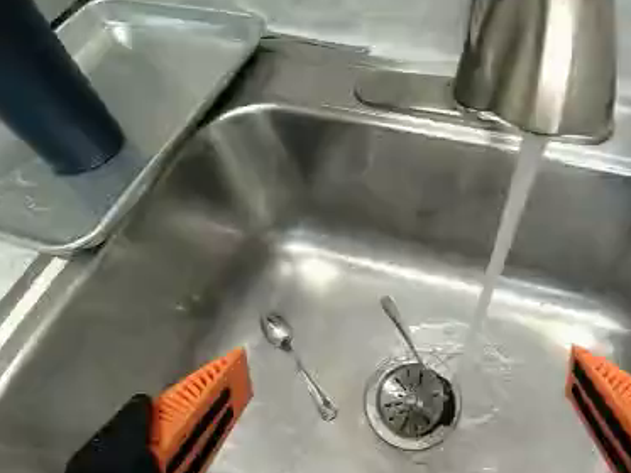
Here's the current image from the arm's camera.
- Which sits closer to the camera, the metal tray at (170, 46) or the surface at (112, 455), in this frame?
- the surface at (112, 455)
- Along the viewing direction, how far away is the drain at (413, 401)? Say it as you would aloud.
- four hundred forty-seven millimetres
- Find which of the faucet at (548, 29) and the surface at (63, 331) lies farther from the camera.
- the surface at (63, 331)
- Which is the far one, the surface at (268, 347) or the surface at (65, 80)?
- the surface at (268, 347)
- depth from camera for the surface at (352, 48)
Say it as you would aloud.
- four hundred seventy millimetres
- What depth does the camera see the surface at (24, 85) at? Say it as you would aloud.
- three hundred fifty-two millimetres
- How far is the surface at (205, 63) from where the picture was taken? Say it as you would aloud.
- four hundred eighty-five millimetres
